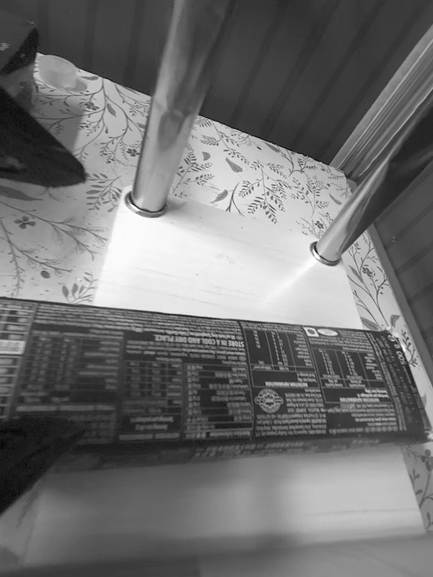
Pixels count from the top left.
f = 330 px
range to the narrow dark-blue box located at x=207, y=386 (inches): 6
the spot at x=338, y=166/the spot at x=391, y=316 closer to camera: spot at x=391, y=316
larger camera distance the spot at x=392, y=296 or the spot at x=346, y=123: spot at x=346, y=123
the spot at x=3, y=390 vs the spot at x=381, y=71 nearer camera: spot at x=3, y=390
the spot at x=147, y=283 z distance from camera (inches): 9
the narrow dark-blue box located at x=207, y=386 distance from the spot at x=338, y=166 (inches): 25
